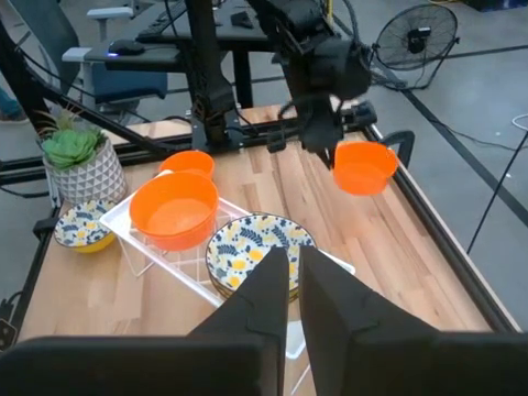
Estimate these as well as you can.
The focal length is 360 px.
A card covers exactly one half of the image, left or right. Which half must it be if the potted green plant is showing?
right

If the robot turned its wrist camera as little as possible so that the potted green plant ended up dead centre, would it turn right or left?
left

